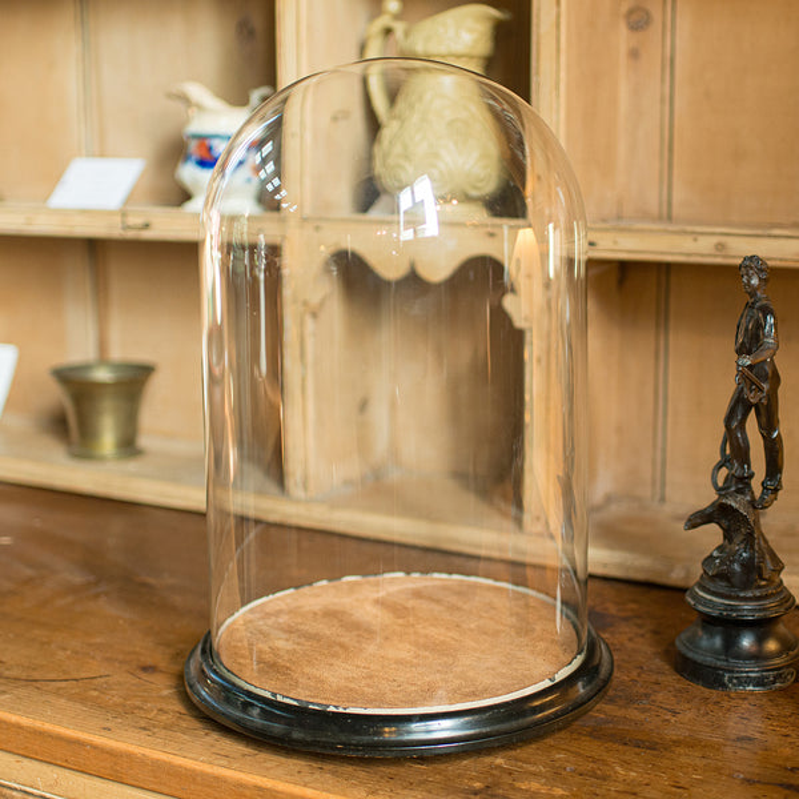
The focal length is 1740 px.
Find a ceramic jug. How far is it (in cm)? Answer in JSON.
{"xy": [213, 143], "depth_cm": 163.5}
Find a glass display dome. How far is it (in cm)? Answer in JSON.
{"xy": [394, 421], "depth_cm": 138.1}
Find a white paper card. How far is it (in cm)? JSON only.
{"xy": [96, 183], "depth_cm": 170.8}
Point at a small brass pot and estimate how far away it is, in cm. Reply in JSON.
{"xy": [103, 406], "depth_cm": 171.9}
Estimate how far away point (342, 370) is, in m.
1.417
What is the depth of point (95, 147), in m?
1.826
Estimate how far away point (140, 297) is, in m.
1.840
